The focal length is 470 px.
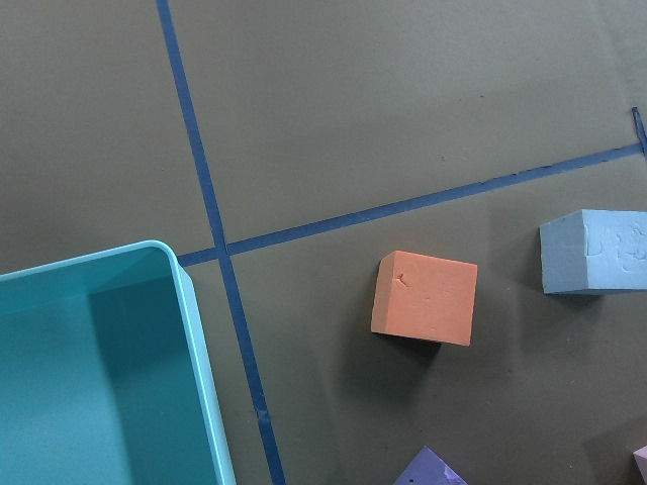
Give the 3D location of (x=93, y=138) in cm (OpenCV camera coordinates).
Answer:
(-19.2, -8.9, 39.1)

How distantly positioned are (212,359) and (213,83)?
0.23m

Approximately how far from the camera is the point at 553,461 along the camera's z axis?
0.39 meters

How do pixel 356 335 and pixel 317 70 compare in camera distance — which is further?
pixel 317 70

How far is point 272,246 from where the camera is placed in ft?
1.29

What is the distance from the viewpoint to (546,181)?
426 mm

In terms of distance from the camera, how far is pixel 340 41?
42.6cm

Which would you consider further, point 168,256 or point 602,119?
point 602,119

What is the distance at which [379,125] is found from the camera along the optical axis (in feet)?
1.37

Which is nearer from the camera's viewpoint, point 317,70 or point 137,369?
point 137,369

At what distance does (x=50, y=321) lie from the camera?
36.5 centimetres

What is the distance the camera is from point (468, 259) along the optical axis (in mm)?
409

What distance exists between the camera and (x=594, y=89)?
17.53 inches

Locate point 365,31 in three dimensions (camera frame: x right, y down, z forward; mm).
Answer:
(38, -196, 430)

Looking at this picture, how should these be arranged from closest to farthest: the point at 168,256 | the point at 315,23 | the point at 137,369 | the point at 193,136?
the point at 168,256, the point at 137,369, the point at 193,136, the point at 315,23

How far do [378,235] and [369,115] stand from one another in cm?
10.9

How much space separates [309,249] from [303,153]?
0.08 m

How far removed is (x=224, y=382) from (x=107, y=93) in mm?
261

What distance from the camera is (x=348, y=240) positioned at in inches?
15.76

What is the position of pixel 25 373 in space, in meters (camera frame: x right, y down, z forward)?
(-0.228, 0.098, 0.358)

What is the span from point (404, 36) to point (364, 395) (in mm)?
322

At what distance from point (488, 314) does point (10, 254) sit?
0.39 m

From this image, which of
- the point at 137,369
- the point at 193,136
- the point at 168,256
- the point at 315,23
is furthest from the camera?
the point at 315,23
